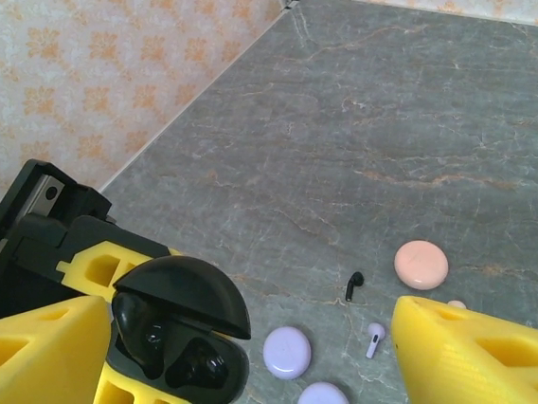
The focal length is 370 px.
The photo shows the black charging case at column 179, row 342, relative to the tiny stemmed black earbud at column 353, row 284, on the left.
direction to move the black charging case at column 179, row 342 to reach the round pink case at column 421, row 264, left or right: right
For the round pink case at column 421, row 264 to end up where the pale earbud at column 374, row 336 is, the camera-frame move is 0.050 meters left, 0.067 meters down and 0.011 meters back.
